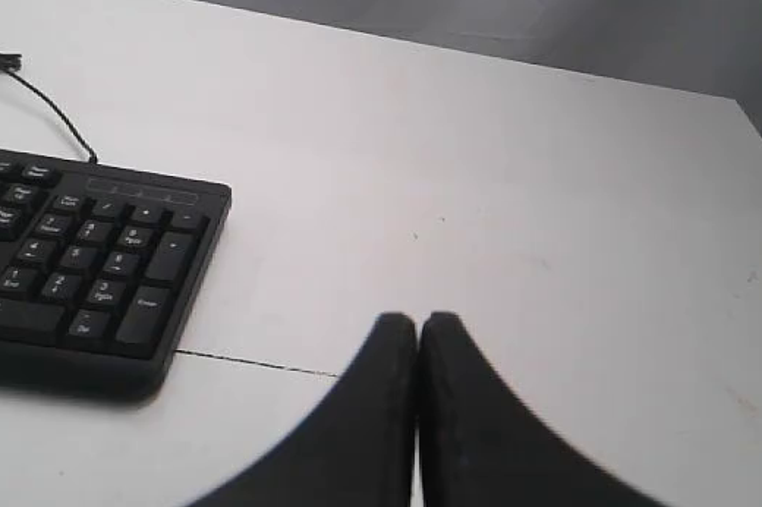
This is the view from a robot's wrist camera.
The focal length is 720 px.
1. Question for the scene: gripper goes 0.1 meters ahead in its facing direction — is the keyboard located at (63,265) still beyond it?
yes
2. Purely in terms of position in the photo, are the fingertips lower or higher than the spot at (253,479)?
higher
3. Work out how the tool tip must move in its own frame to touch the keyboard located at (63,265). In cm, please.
left by 15 centimeters; down by 7 centimeters; forward by 20 centimeters
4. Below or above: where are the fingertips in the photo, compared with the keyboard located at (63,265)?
below
